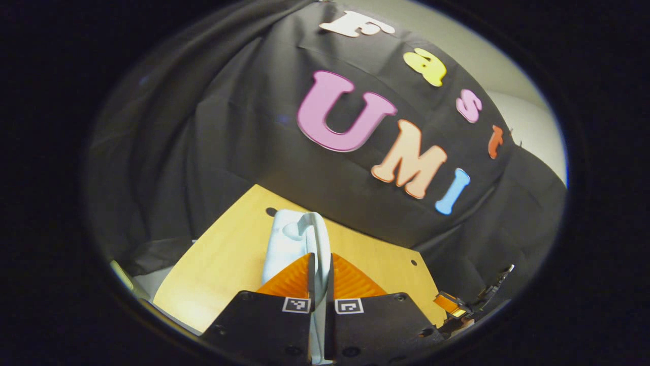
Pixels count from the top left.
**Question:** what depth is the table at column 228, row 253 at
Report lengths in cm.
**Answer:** about 34.9 cm

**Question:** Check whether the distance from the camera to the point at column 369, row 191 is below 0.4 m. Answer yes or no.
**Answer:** no

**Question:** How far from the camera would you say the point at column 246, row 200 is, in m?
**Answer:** about 0.589 m

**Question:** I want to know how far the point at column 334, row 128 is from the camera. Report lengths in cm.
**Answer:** about 54.7 cm

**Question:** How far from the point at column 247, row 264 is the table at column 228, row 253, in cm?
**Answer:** about 6.1 cm

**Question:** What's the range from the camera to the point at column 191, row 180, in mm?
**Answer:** about 623 mm

